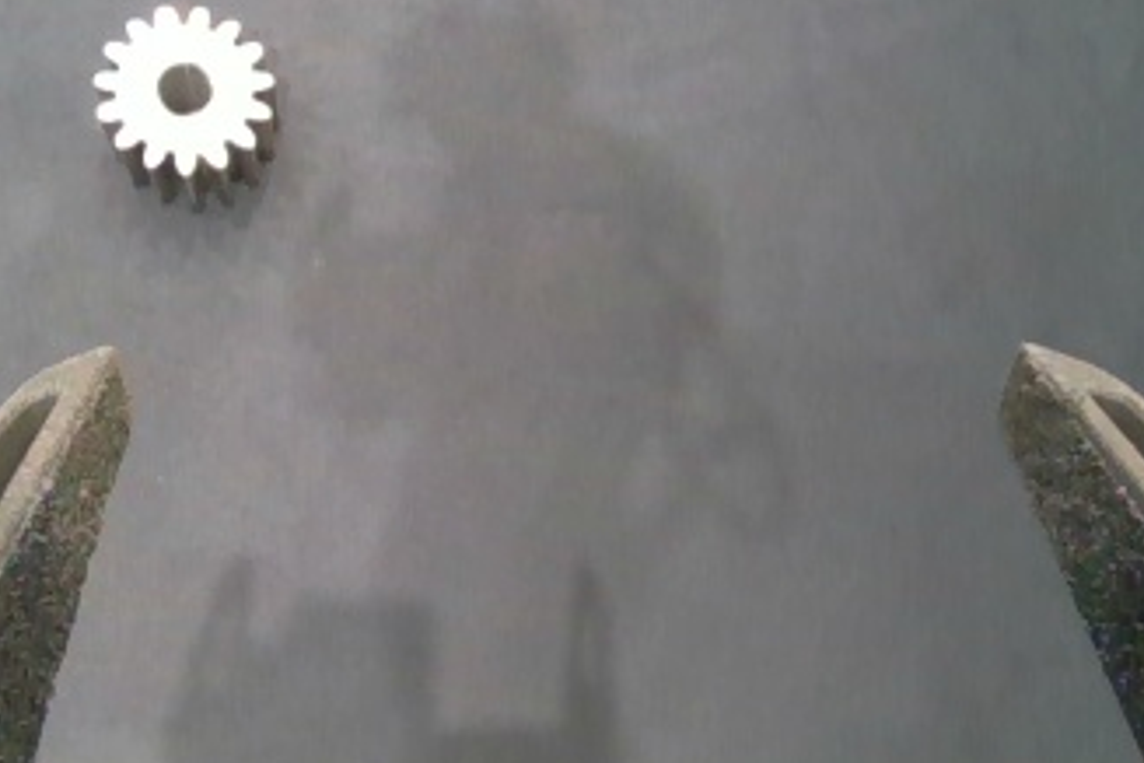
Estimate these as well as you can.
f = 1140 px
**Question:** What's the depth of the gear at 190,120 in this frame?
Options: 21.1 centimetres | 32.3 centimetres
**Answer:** 32.3 centimetres

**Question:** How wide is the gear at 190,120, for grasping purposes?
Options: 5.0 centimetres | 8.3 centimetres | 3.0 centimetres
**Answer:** 5.0 centimetres

